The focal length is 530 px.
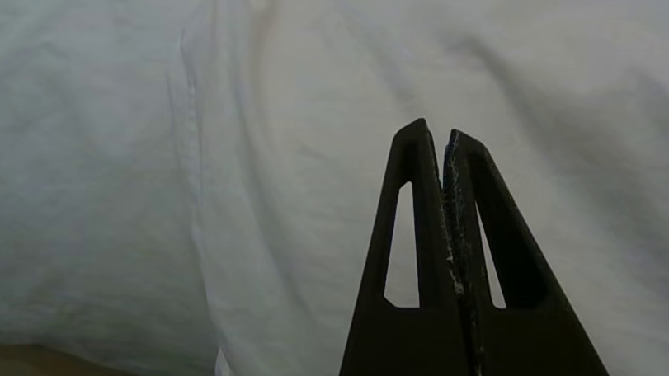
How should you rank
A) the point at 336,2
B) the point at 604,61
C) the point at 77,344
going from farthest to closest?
the point at 77,344 → the point at 336,2 → the point at 604,61

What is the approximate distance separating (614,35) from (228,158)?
0.647 ft

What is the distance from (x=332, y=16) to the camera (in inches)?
10.85

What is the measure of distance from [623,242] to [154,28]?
0.28 metres

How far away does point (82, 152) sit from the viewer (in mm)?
334

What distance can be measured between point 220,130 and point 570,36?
0.18 m

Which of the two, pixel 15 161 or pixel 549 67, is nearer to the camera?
pixel 549 67

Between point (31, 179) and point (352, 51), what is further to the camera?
point (31, 179)

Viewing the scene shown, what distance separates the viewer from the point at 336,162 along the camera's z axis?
253 millimetres

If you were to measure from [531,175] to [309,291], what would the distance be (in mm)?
120

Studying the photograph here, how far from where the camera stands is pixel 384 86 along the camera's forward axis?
260 mm

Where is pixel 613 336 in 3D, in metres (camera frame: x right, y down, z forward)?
(0.133, 0.071, 0.244)

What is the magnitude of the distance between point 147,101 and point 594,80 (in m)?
0.24

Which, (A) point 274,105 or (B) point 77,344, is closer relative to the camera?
(A) point 274,105

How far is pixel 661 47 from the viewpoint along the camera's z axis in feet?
0.77

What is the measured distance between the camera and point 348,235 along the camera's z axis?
0.25 metres

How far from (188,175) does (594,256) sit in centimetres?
20.4

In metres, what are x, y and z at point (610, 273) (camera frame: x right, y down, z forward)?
(0.133, 0.041, 0.245)

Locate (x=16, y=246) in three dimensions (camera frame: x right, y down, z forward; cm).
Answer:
(-20.0, 3.6, 37.0)

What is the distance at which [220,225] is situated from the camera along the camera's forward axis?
267 millimetres

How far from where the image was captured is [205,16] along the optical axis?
0.930 ft

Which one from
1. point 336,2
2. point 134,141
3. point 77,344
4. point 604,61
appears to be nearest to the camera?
point 604,61

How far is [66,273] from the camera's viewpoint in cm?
36.9
